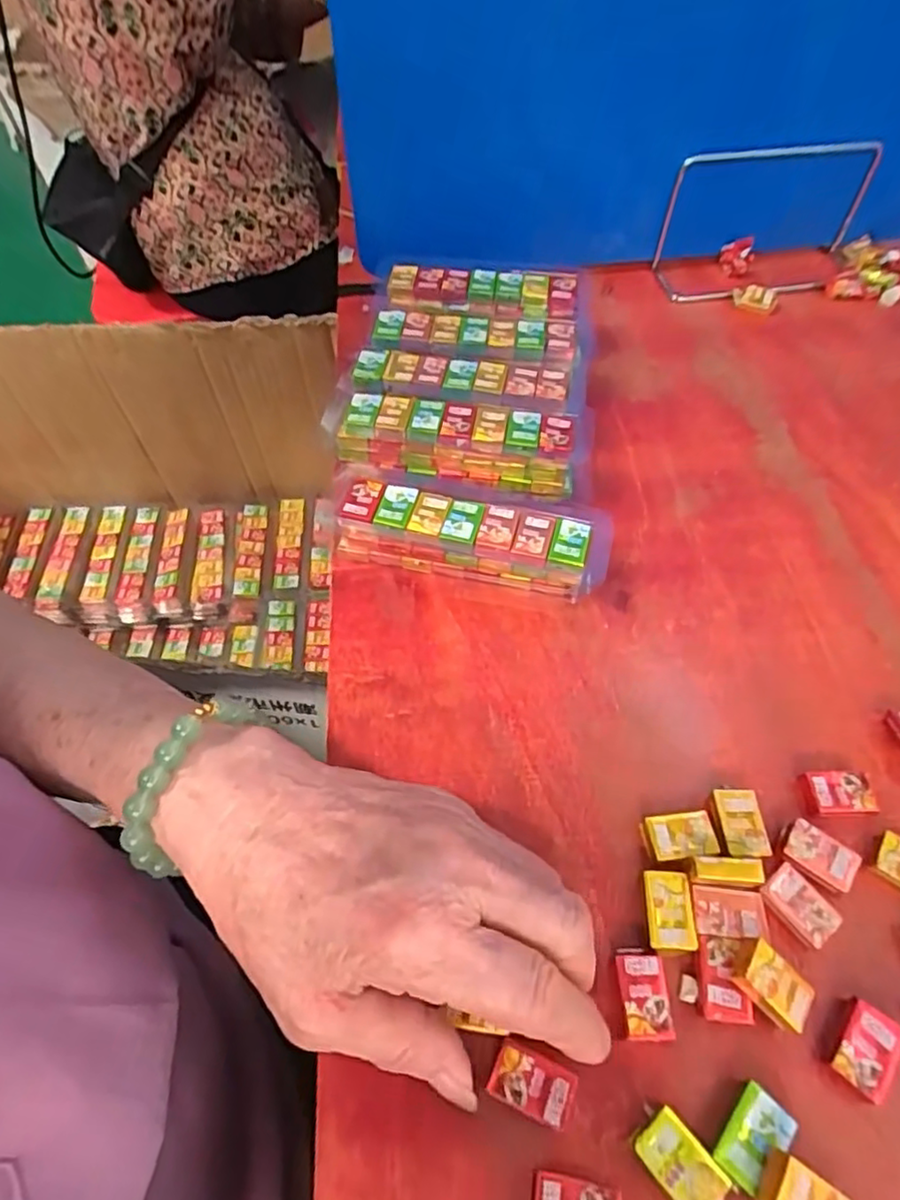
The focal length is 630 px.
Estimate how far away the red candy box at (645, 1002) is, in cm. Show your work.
Opposite edges: (637, 950), (652, 1043)
Actual span ≈ 3.2 cm
Span in pixels = √((652 - 637)² + (1043 - 950)²) = 94 px
Distance from the camera = focal length × actual span / span in pixels = 630 × 3.2 / 94 = 21.4 cm
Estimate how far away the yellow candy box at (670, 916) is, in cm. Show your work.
Opposite edges: (665, 870), (674, 953)
Actual span ≈ 3.0 cm
Span in pixels = √((674 - 665)² + (953 - 870)²) = 83 px
Distance from the camera = focal length × actual span / span in pixels = 630 × 3.0 / 83 = 22.8 cm
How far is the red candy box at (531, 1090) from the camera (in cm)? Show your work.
Opposite edges: (493, 1064), (572, 1104)
Actual span ≈ 2.8 cm
Span in pixels = √((572 - 493)² + (1104 - 1064)²) = 89 px
Distance from the camera = focal length × actual span / span in pixels = 630 × 2.8 / 89 = 19.8 cm
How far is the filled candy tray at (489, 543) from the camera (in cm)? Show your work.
Opposite edges: (335, 512), (608, 560)
Actual span ≈ 13.7 cm
Span in pixels = √((608 - 335)² + (560 - 512)²) = 277 px
Distance from the camera = focal length × actual span / span in pixels = 630 × 13.7 / 277 = 31.2 cm
